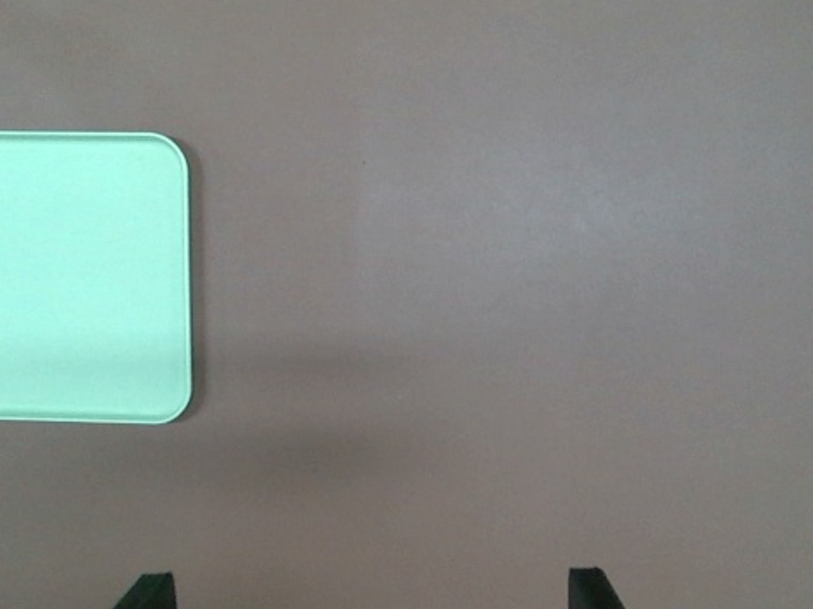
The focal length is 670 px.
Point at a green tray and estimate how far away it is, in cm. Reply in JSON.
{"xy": [24, 253], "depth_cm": 61.5}
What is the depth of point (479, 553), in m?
0.632
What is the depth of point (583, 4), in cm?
57.4
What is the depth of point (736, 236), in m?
0.590
